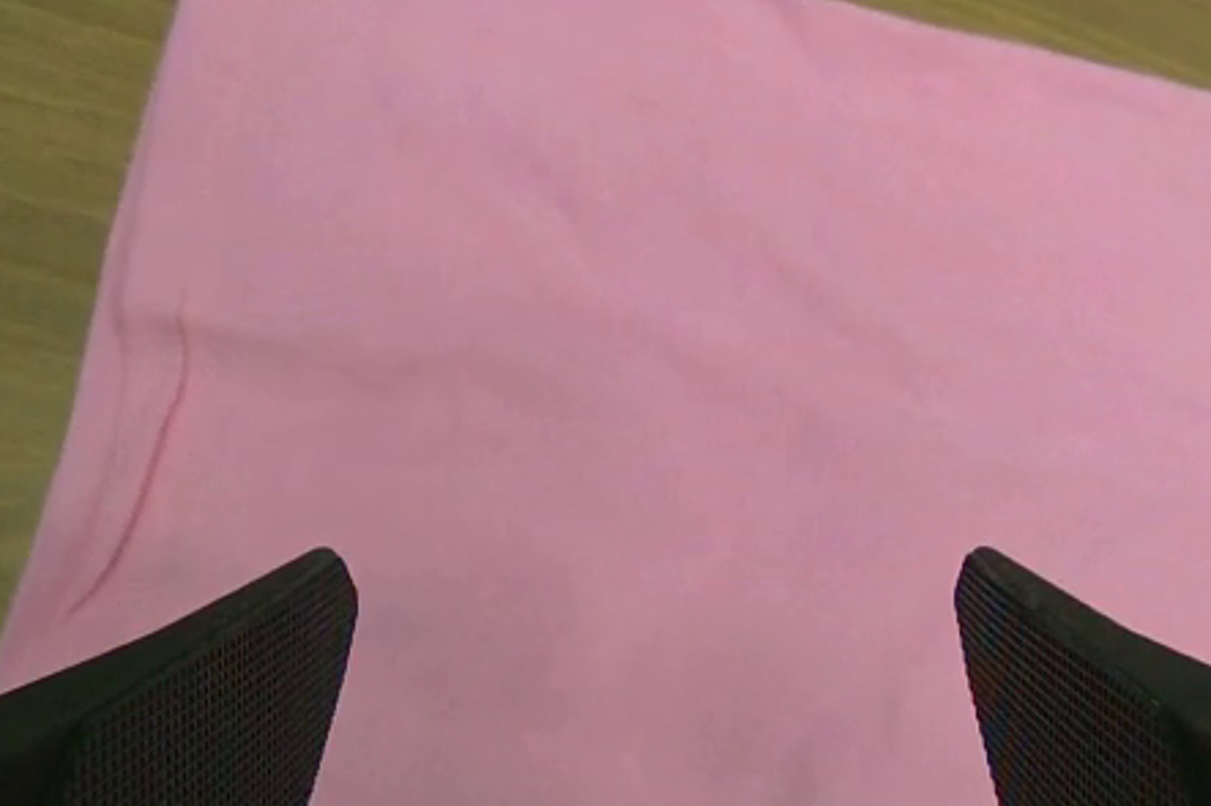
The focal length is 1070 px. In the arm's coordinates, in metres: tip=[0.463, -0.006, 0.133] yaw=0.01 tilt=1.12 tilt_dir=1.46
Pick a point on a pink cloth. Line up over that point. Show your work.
Pink cloth: at (646, 304)
Where the gripper would land: (562, 623)
Offset right in the image ~ 0.020 m
Offset up in the image ~ 0.081 m
Image right, in the arm's axes = (cos(yaw), sin(yaw)) = (cos(0.01), sin(0.01)) = (1.000, 0.010)
Image up, in the arm's axes = (-sin(yaw), cos(yaw)) = (-0.010, 1.000)
Move = offset right * image right + offset up * image up = 0.020 * (1.000, 0.010) + 0.081 * (-0.010, 1.000) = (0.019, 0.081) m
Target = tip + move = (0.463, -0.006) + (0.019, 0.081) = (0.482, 0.075) m
Length of the move = sqrt(0.019**2 + 0.081**2) = 0.083 m
Lined up already (within 0.02 m)? 0.083 >= 0.02, so no
